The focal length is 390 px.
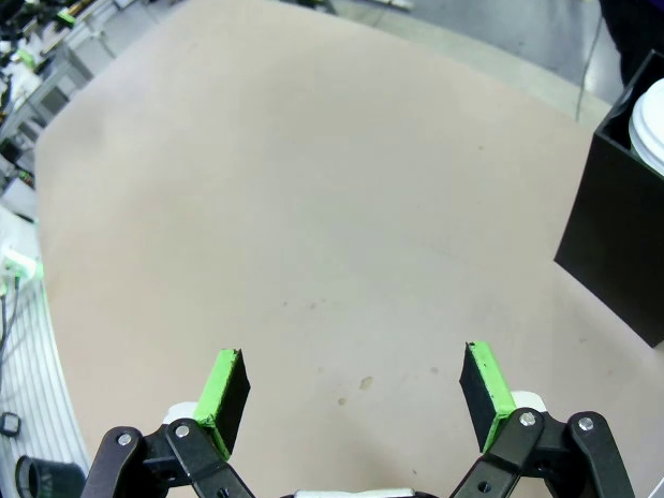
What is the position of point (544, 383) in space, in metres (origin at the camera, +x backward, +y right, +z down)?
(-0.236, 0.150, 0.094)

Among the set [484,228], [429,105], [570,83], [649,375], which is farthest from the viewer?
[570,83]

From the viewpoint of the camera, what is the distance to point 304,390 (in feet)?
0.952

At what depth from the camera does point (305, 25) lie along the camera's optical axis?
0.547 meters

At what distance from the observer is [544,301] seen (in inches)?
10.36

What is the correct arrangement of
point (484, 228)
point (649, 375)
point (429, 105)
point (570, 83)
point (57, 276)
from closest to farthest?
1. point (649, 375)
2. point (484, 228)
3. point (429, 105)
4. point (57, 276)
5. point (570, 83)

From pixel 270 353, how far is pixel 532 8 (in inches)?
99.02

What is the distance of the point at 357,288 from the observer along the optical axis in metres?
0.317

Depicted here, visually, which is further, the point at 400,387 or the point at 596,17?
the point at 596,17

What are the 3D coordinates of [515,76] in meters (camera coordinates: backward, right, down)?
(-1.551, 0.845, -0.798)

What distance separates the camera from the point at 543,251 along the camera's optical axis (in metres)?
0.280

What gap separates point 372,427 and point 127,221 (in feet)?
1.279

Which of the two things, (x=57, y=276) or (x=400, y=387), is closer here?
(x=400, y=387)

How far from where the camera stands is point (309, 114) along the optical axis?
1.430ft

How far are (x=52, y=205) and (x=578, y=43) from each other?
2319mm

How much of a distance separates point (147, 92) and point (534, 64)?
173.8cm

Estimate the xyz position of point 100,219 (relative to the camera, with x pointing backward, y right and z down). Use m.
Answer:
(-0.483, -0.325, -0.043)

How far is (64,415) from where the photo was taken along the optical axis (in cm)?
53.7

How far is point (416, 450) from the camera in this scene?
0.801ft

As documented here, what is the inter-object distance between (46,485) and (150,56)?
0.835m

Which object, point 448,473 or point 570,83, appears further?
point 570,83

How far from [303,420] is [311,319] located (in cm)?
8.2

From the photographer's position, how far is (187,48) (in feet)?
2.145
